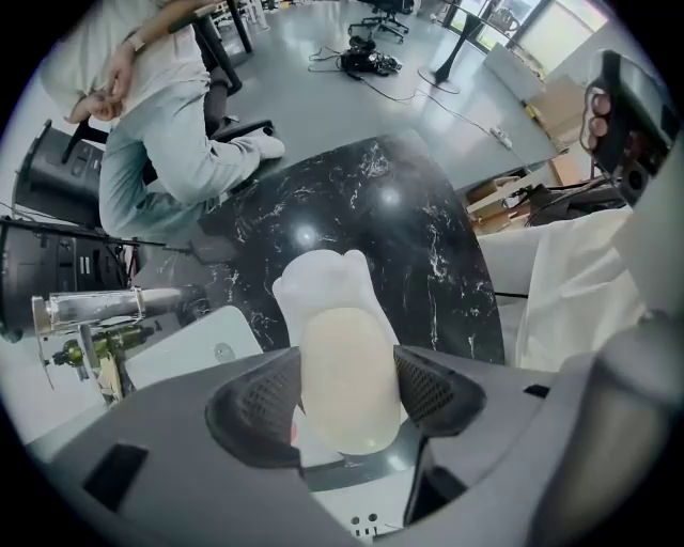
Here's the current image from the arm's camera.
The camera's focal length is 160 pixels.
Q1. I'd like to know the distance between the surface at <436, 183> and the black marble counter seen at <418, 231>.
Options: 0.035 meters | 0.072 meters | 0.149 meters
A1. 0.072 meters

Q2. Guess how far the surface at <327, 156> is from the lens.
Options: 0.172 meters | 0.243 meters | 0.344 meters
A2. 0.172 meters

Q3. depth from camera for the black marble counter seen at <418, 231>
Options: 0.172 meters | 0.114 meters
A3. 0.172 meters

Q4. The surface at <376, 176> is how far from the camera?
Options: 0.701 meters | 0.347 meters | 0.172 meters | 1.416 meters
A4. 0.172 meters

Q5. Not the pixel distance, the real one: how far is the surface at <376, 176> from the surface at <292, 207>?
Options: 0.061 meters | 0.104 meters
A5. 0.104 meters

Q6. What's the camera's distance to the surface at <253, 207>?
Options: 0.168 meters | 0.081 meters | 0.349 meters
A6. 0.168 meters

